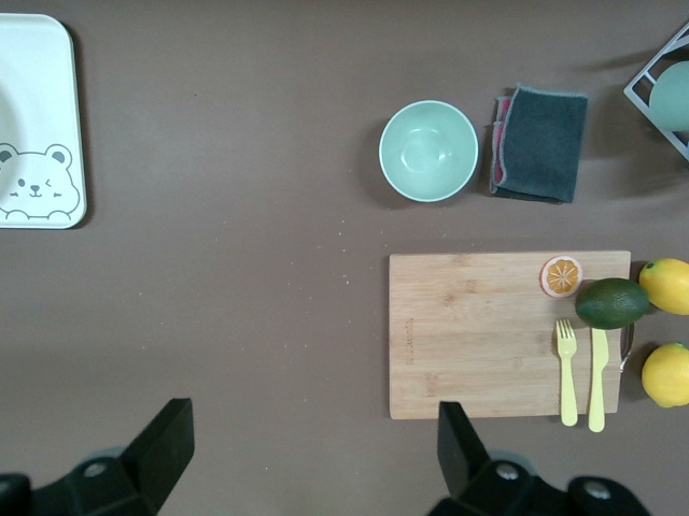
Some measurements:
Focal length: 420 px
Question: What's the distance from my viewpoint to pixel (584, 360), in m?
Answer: Roughly 0.581 m from the viewpoint.

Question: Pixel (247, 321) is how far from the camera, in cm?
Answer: About 58.8 cm from the camera.

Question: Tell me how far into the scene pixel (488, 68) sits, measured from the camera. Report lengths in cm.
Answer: It's roughly 53.9 cm from the lens.

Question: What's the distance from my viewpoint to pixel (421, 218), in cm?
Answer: The depth is 56.7 cm.

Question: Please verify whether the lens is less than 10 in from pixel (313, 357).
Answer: no

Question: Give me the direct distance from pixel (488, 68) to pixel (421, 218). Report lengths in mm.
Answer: Best guess: 213 mm.

